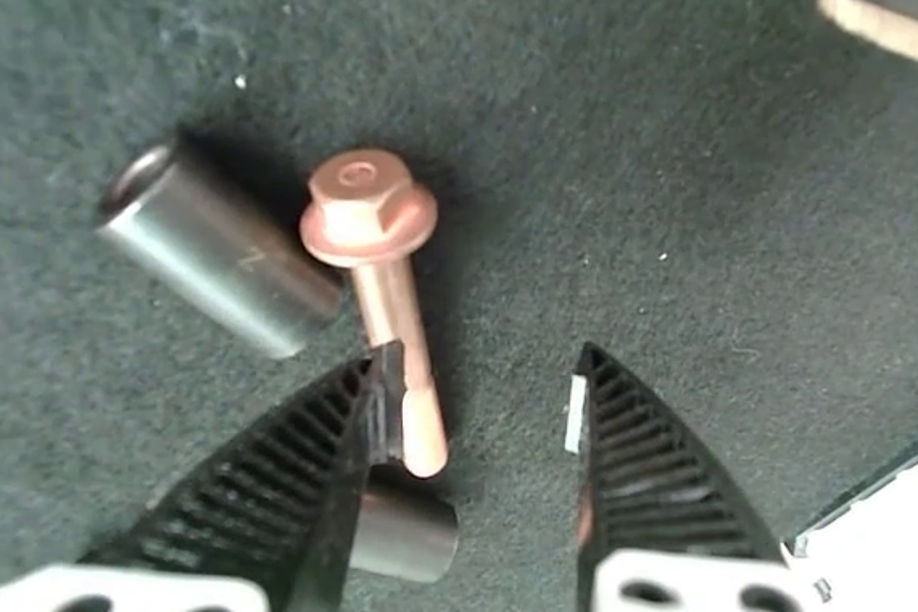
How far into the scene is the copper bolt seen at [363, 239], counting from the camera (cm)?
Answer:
~11.7 cm
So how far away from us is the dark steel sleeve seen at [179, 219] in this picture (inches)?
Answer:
~4.3 in
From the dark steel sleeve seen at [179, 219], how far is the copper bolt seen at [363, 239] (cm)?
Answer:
~2.7 cm
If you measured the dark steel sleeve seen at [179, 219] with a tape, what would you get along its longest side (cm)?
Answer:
~3.9 cm
